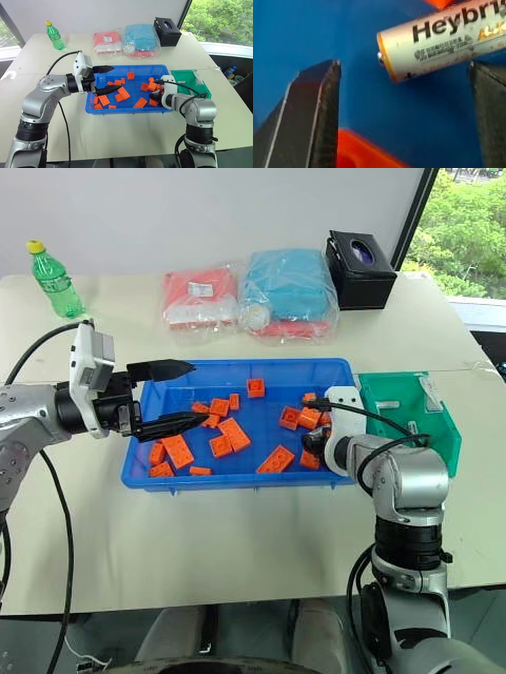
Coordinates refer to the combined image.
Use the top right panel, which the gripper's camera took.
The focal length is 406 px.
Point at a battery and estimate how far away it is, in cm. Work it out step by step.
Position in the image: (482, 26)
Opposite edges: (471, 0), (490, 53)
Size in pixels = √((490 − 471)² + (53 − 0)²) = 56 px
Physical size ≈ 1.4 cm
Distance = focal length × physical size ÷ size in pixels = 406 × 1.4 ÷ 56 = 10.2 cm
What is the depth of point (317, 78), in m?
0.086
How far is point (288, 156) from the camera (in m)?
0.065
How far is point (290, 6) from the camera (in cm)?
12.5
